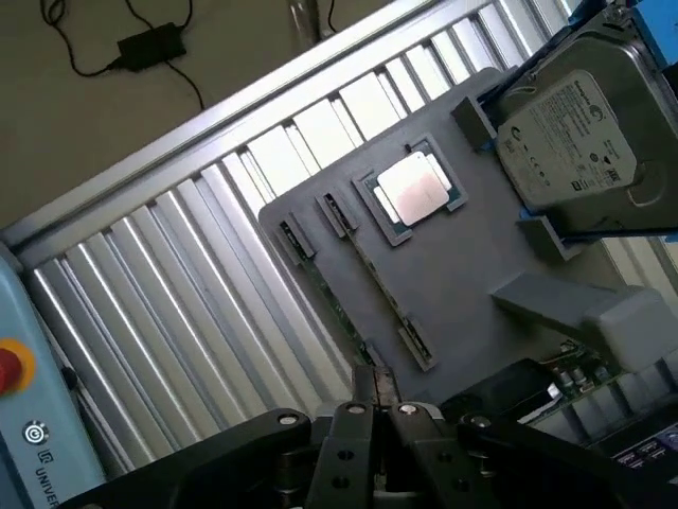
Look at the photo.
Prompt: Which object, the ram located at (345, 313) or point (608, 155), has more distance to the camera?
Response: The ram located at (345, 313), I'd say.

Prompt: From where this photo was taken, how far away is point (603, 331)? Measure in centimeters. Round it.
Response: 17 centimeters or so.

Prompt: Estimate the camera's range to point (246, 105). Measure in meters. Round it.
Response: Its depth is about 0.31 meters.

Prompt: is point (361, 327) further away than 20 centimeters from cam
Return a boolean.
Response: true

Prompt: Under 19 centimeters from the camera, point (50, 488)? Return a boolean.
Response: false

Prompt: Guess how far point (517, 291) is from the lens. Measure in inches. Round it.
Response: Looks like 11 inches.

